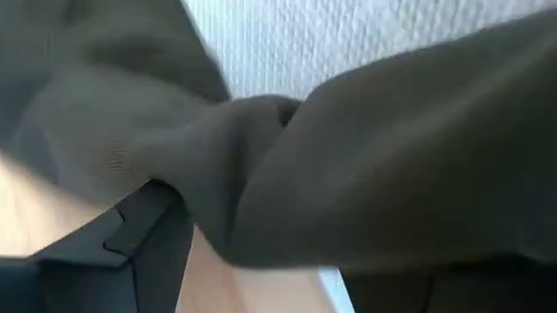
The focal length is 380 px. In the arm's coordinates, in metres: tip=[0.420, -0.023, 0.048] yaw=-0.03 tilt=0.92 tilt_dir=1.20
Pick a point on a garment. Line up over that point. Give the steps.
Garment: at (247, 187)
Going straight down, the gripper lands at: (259, 188)
Error right in the image ~ -0.013 m
Error up in the image ~ -0.006 m
Image right, in the arm's axes = (cos(yaw), sin(yaw)) = (cos(-0.03), sin(-0.03)) = (1.000, -0.030)
Image up, in the arm's axes = (-sin(yaw), cos(yaw)) = (0.030, 1.000)
Move = error right * image right + error up * image up = -0.013 * (1.000, -0.030) + (-0.006) * (0.030, 1.000) = (-0.013, -0.006) m
New position = tip + move = (0.420, -0.023) + (-0.013, -0.006) = (0.407, -0.029) m
Distance to move = sqrt((-0.013)**2 + (-0.006)**2) = 0.014 m
Lined up before the move (within 0.02 m)? 0.014 < 0.02, so yes
